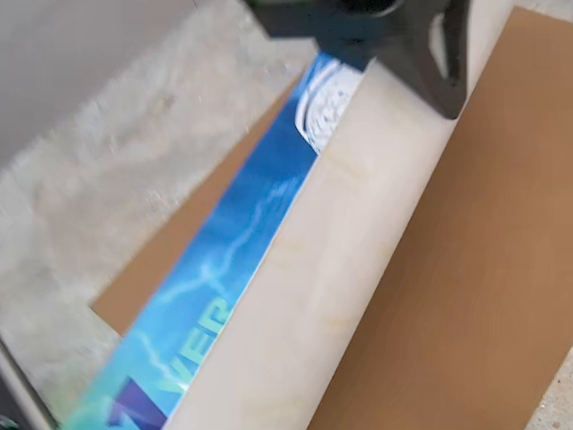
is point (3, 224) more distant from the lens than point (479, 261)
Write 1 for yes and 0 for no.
1
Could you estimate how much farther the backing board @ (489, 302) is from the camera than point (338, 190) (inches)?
4.0 inches
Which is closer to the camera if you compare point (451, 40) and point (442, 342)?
point (451, 40)
